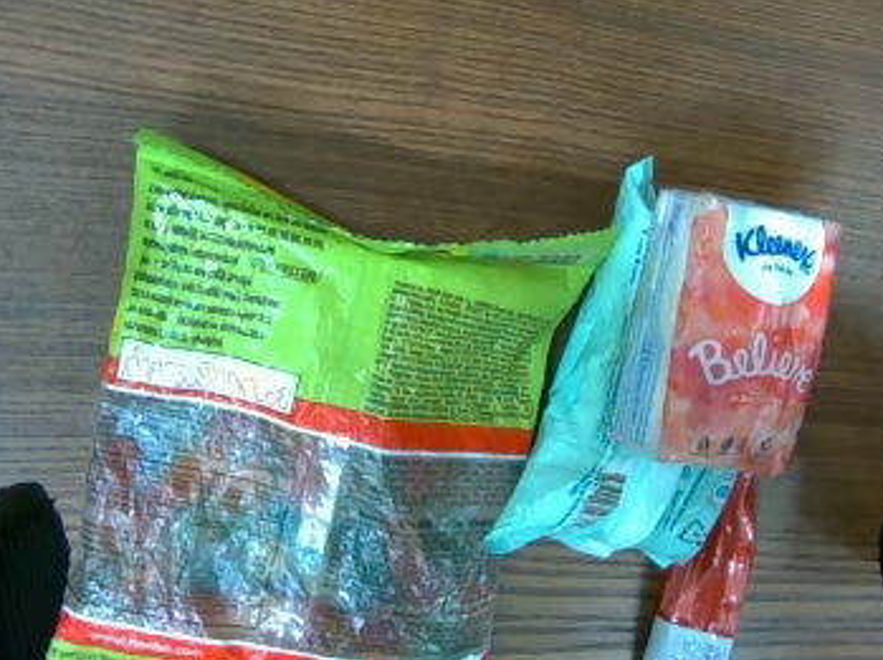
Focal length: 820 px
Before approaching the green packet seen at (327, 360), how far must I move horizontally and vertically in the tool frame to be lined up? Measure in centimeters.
Left 4.2 cm, then down 6.0 cm
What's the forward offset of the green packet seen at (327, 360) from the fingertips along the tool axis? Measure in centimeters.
12.1 cm
